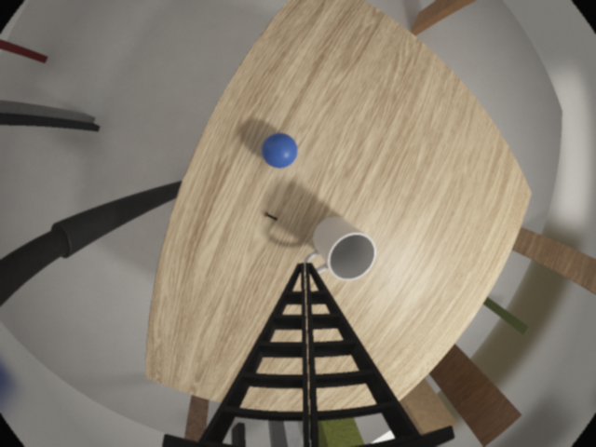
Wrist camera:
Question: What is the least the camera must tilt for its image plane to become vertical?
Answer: approximately 72°

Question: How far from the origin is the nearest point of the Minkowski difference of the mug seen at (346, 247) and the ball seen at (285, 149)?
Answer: approximately 12.0 centimetres

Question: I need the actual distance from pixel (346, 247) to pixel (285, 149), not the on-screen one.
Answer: approximately 22.5 centimetres

